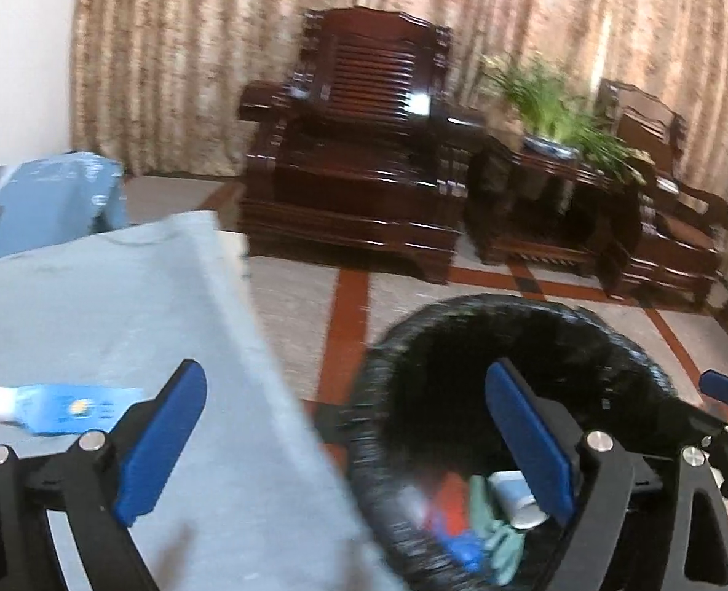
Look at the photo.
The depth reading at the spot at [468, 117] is 4 ft.
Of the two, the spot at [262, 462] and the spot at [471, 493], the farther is the spot at [471, 493].
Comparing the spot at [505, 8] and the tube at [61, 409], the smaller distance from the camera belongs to the tube at [61, 409].
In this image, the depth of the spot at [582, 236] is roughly 5 ft.
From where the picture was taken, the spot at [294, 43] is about 5 ft away.
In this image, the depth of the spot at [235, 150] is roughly 6 ft.
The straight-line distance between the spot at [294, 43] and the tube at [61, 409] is 6 ft.
